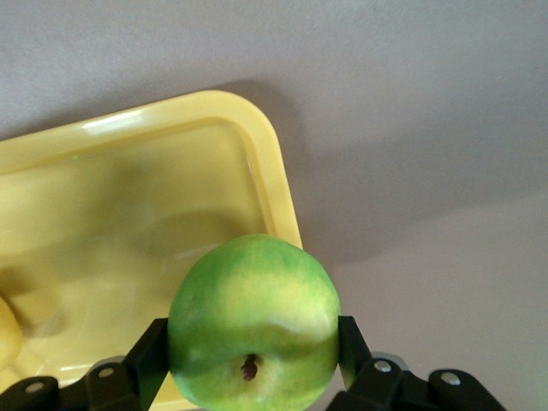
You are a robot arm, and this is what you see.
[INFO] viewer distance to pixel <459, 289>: 269 millimeters
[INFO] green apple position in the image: <253, 325>
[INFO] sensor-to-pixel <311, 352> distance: 129 millimeters
